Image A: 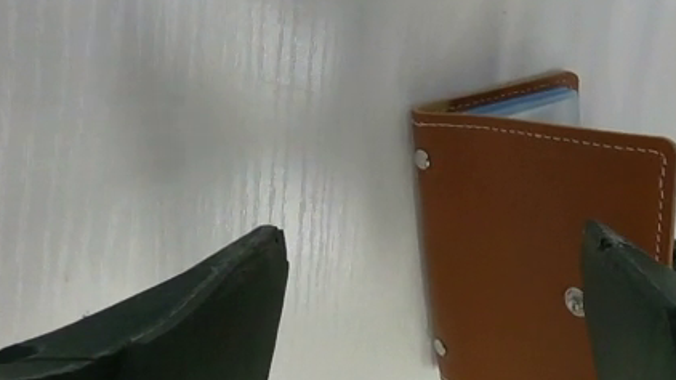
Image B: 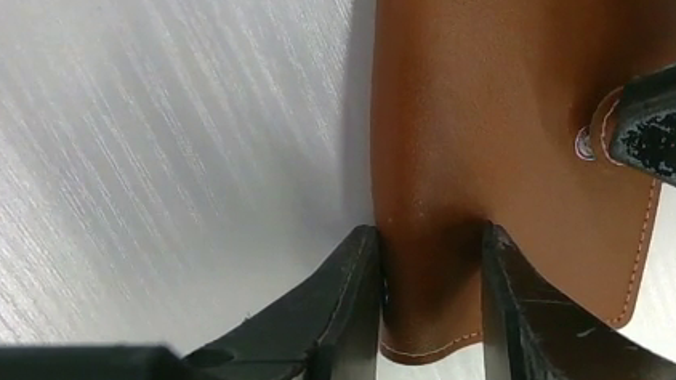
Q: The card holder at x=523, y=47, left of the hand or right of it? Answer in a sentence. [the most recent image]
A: The lateral correction needed for the card holder at x=523, y=47 is to the right.
